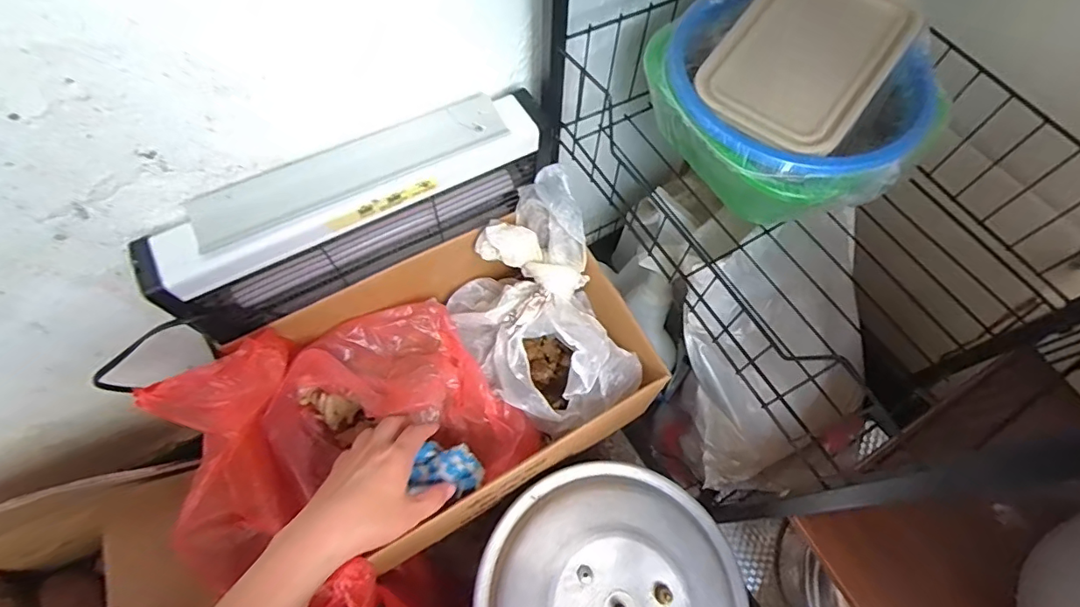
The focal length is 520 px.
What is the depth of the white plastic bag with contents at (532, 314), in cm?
51.8
